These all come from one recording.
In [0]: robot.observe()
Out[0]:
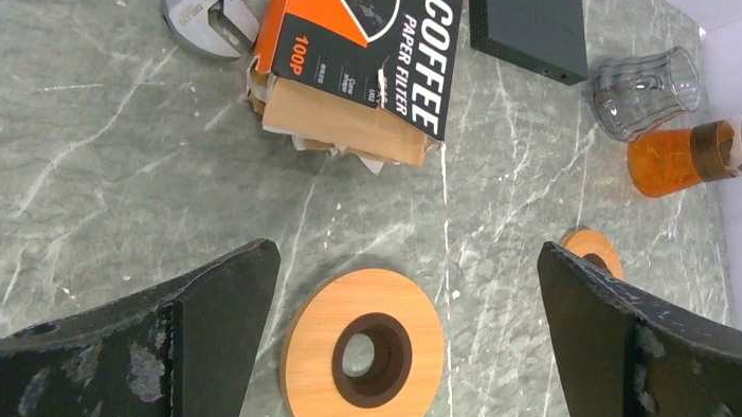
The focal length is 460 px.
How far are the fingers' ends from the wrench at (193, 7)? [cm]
22.9
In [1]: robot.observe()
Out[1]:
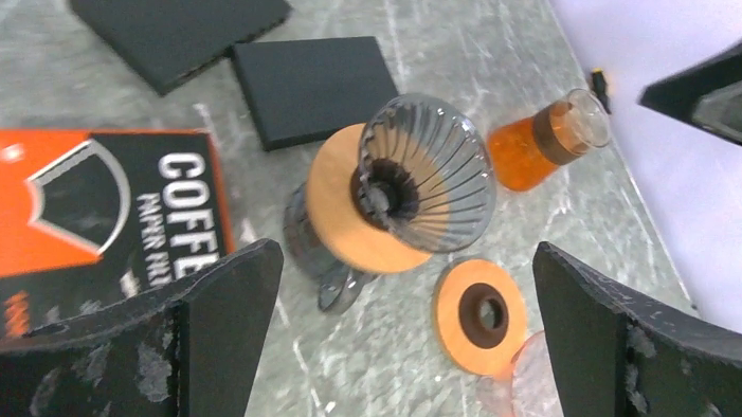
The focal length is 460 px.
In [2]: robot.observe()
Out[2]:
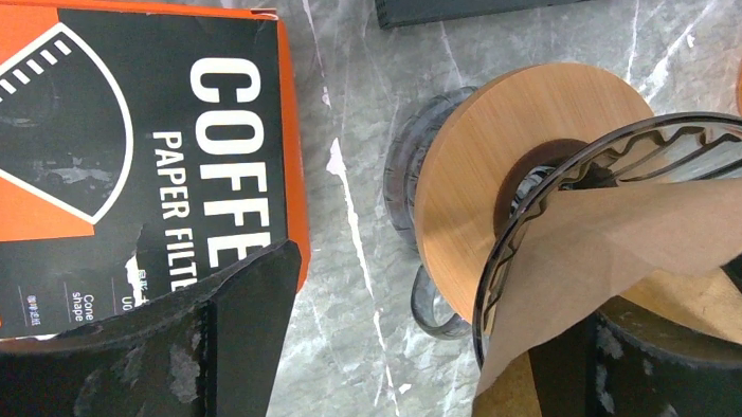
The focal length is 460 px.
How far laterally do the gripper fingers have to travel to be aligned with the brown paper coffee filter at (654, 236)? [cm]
right 5.3
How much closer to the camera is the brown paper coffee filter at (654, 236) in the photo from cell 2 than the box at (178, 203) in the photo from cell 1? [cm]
23.0
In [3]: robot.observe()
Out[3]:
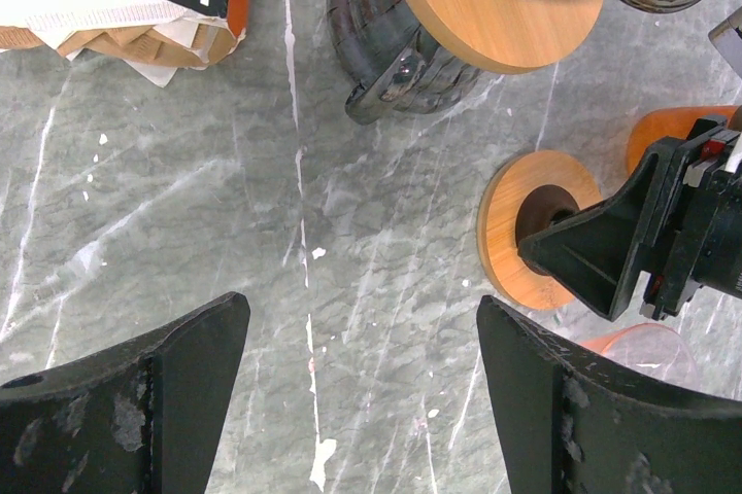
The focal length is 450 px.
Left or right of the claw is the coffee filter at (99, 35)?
left
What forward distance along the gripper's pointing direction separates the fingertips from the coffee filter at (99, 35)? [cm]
12.4
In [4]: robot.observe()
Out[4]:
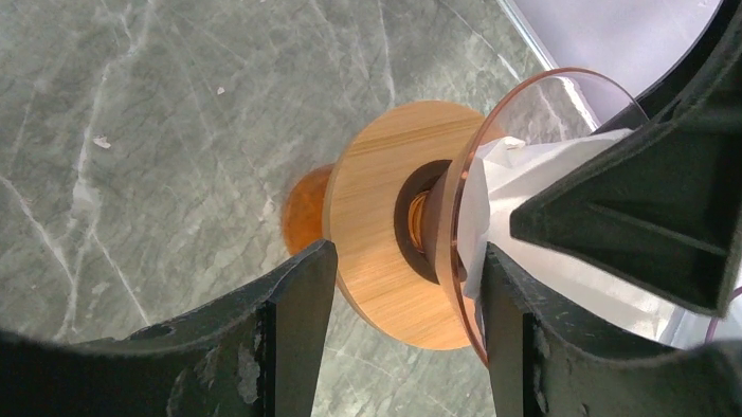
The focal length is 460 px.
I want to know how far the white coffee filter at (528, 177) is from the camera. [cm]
13.8
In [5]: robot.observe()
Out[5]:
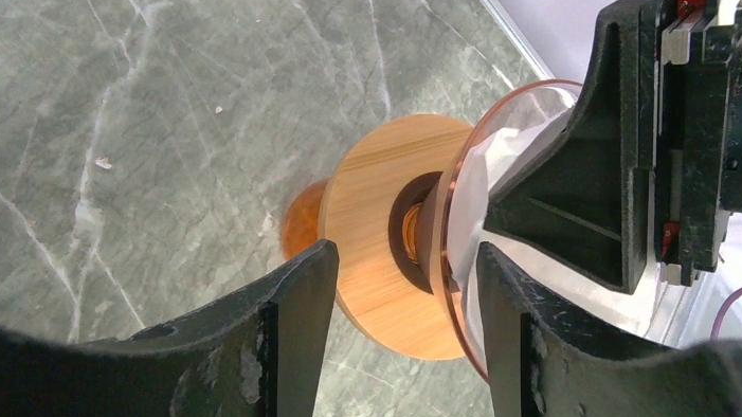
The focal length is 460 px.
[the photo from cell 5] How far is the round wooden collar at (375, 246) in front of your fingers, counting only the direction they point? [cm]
3.1
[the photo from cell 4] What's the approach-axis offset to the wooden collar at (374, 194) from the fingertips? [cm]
4.8
